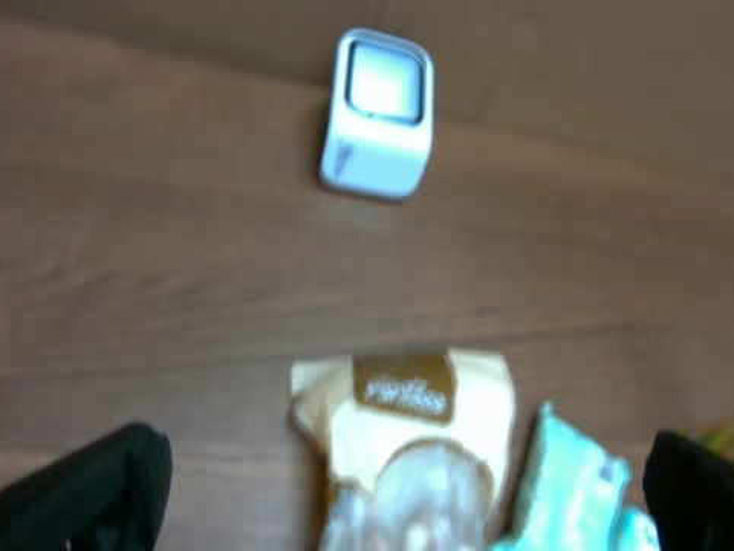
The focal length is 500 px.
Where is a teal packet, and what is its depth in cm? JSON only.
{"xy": [574, 482], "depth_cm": 34.4}
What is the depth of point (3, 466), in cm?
26.7
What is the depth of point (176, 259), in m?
0.366
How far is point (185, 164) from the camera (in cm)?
41.7
